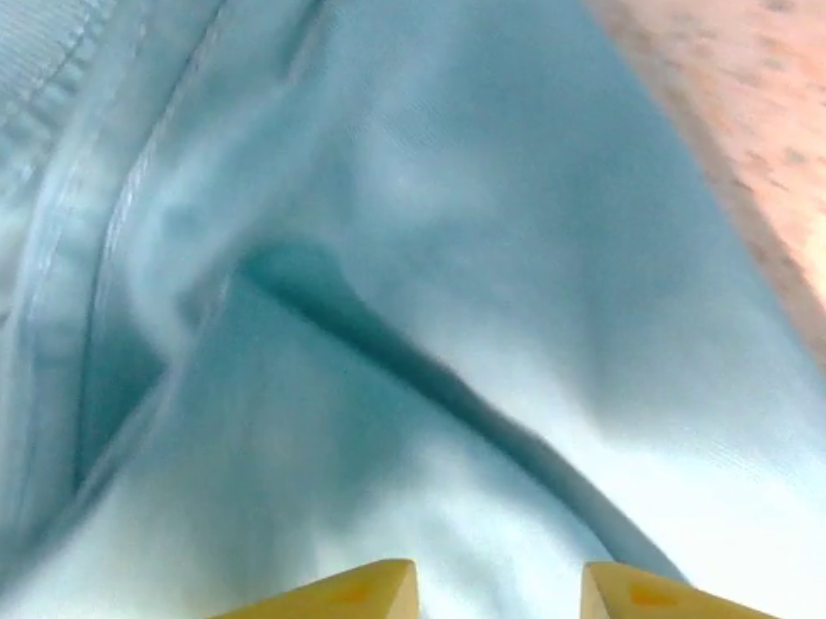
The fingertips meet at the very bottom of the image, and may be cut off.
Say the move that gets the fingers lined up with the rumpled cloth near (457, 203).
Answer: 8 millimetres left and 44 millimetres up
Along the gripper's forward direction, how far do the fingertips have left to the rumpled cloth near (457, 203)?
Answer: about 45 millimetres
